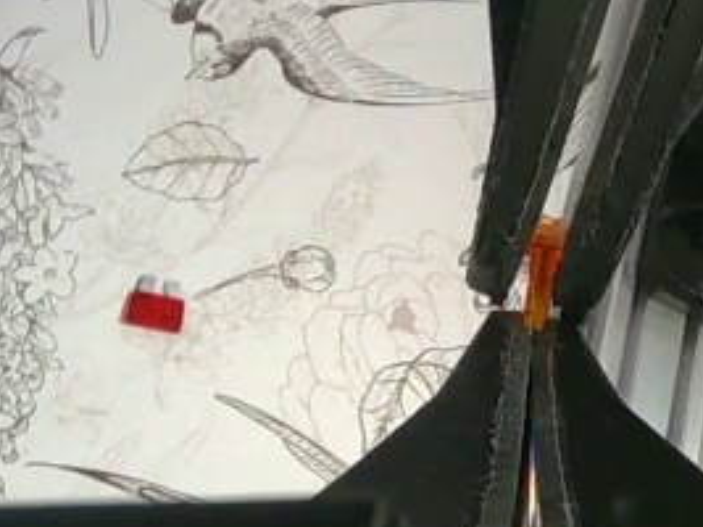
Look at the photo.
<question>how much behind the point at (130, 433) is the point at (412, 146)
Give it in cm. Tell me briefly.</question>
<answer>8.1 cm behind.</answer>
<question>how much behind the point at (546, 246) is the point at (164, 254)
Give it in cm. Tell me briefly.</question>
<answer>26.0 cm behind.</answer>
<question>how much behind the point at (25, 288) is the point at (677, 177)
Give it in cm. Tell me briefly.</question>
<answer>9.6 cm behind.</answer>
<question>Checking: how far is the point at (614, 241) from my camera right now, in cm? Tell me briefly.</question>
<answer>Depth: 12.7 cm.</answer>
<question>What's the spatial distance between the point at (164, 254) and the point at (677, 177), in cm? Tell me briefly.</question>
<answer>About 23.4 cm.</answer>
